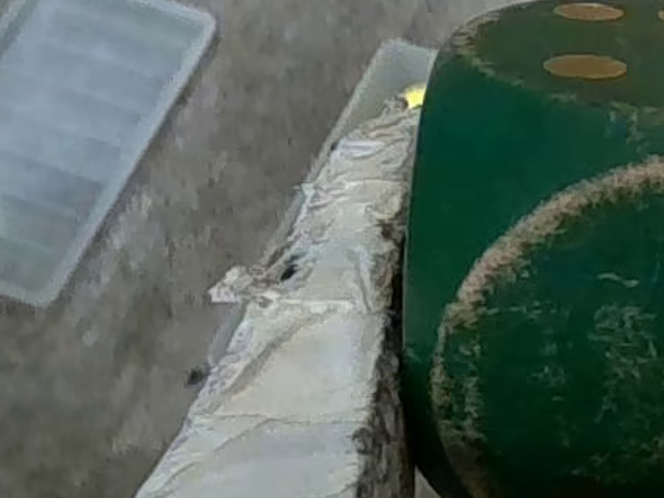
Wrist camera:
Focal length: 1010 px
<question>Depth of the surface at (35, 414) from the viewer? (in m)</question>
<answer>It's about 0.801 m away.</answer>
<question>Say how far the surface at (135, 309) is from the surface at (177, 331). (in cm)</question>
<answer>That's roughly 4.0 cm.</answer>
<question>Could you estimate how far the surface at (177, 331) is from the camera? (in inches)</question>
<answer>Its depth is about 31.3 in.</answer>
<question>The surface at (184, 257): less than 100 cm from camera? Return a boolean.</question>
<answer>True</answer>
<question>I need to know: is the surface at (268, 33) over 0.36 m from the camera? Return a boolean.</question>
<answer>True</answer>
